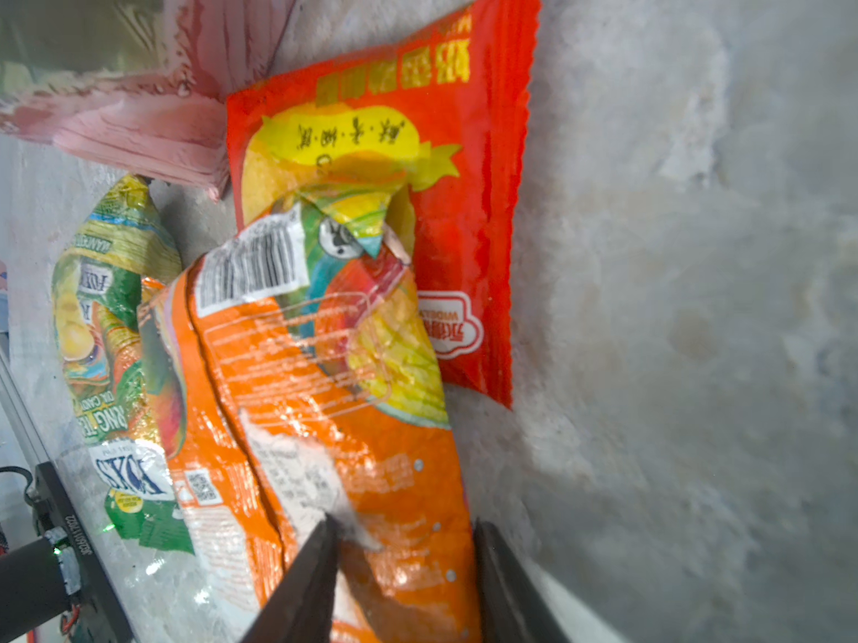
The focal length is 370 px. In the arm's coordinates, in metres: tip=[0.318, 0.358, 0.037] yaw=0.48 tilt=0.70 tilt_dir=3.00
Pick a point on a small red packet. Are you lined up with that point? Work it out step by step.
Small red packet: pixel (417, 111)
Going straight down, the gripper lands at: (401, 544)
Offset right in the picture ≈ 0.004 m
Offset up in the picture ≈ 0.098 m
Picture right, in the arm's axes = (cos(yaw), sin(yaw)) = (cos(0.48), sin(0.48)) = (0.887, 0.462)
Picture up, in the arm's axes = (-sin(yaw), cos(yaw)) = (-0.462, 0.887)
Move = offset right * picture right + offset up * picture up = 0.004 * (0.887, 0.462) + 0.098 * (-0.462, 0.887) = (-0.042, 0.089) m
New position = tip + move = (0.318, 0.358) + (-0.042, 0.089) = (0.276, 0.447) m
Distance to move = sqrt((-0.042)^2 + 0.089^2) = 0.098 m
Lined up (within 0.02 m)? 0.098 >= 0.02, so no
